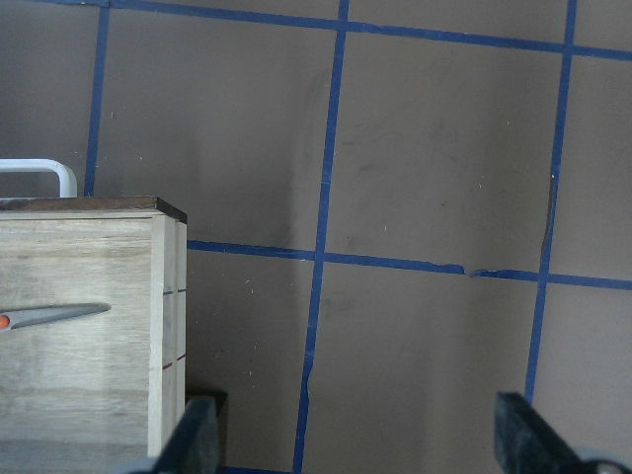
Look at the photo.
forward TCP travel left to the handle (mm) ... 190
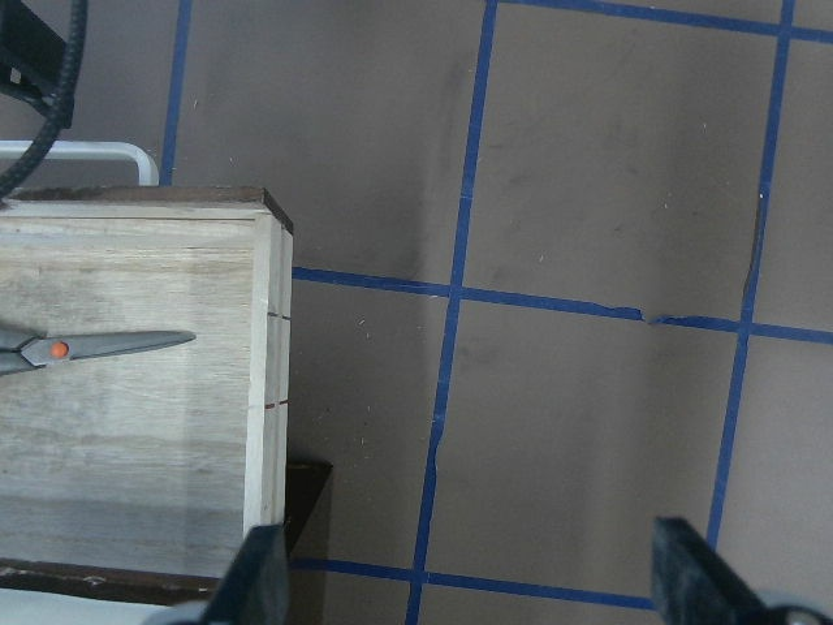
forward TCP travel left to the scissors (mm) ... 214
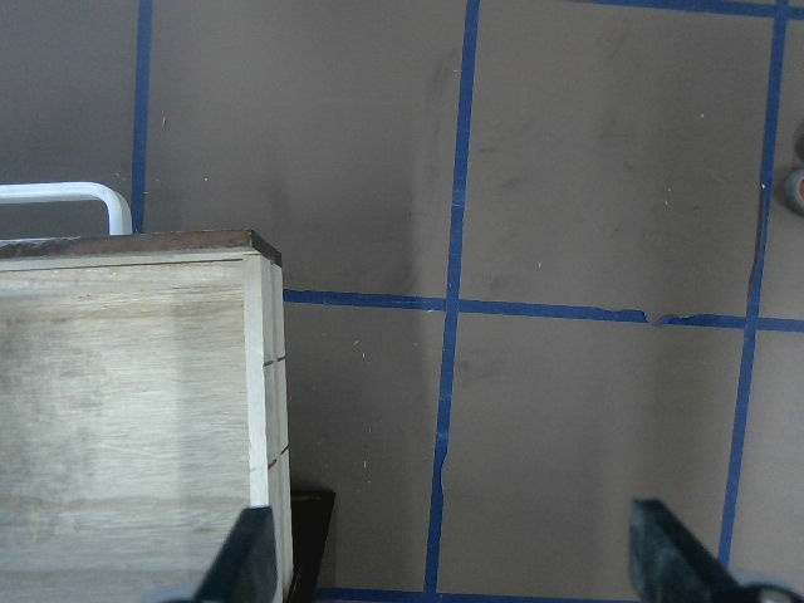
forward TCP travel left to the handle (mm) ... 160
